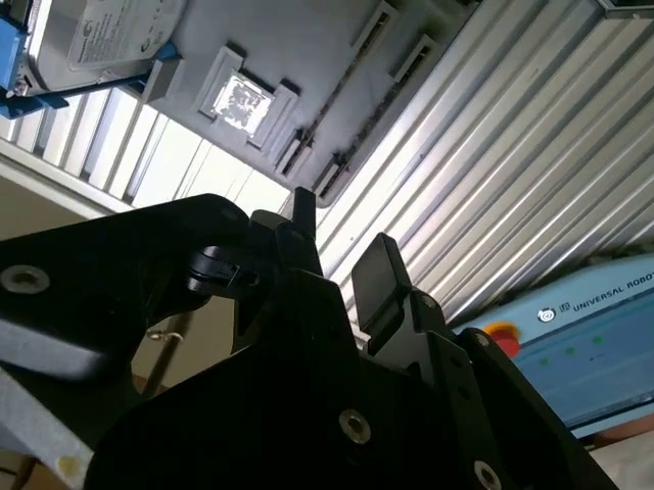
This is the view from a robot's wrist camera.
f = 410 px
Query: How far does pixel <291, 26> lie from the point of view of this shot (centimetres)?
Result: Approximately 28.8 cm.
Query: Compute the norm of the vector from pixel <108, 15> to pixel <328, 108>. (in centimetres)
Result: Best guess: 16.0 cm.
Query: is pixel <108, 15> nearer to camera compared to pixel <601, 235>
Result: yes
